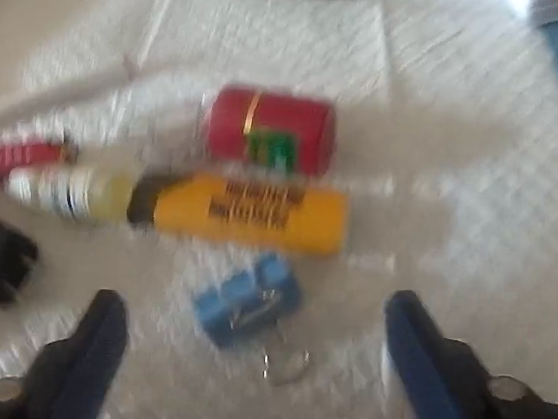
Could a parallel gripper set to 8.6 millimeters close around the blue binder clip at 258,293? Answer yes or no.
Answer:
No
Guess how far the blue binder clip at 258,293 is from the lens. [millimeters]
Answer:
The blue binder clip at 258,293 sits 137 millimeters from the camera.
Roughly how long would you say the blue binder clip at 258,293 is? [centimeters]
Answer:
The longest visible dimension of the blue binder clip at 258,293 is 3.2 centimeters.
